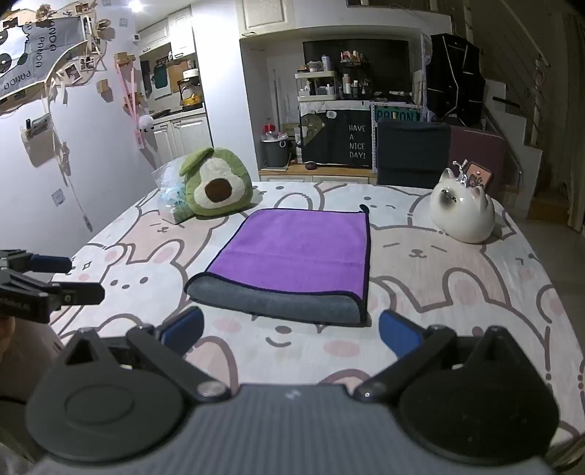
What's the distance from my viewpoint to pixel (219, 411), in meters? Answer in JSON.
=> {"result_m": 0.049}
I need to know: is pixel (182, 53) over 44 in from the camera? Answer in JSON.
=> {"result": true}
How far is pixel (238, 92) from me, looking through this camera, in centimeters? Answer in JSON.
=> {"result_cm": 200.9}
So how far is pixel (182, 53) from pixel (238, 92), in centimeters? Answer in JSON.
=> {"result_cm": 74.4}
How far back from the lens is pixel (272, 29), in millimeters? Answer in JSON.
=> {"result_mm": 1602}
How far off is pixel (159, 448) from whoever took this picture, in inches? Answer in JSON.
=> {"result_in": 1.4}
